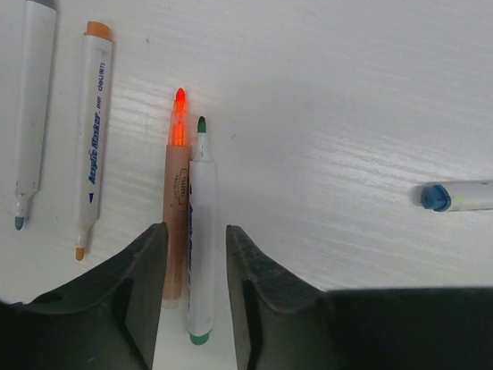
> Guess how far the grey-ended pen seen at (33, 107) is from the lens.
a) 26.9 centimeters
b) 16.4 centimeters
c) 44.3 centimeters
b
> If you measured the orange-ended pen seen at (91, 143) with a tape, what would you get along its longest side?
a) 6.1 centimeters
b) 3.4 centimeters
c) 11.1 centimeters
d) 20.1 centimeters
c
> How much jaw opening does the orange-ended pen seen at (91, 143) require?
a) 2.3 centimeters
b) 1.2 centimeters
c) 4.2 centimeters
b
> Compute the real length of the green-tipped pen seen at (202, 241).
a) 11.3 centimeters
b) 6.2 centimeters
a
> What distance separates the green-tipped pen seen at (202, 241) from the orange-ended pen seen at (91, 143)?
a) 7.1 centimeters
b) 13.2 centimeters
a
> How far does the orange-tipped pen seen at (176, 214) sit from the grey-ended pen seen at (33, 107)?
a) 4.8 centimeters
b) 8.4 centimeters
b
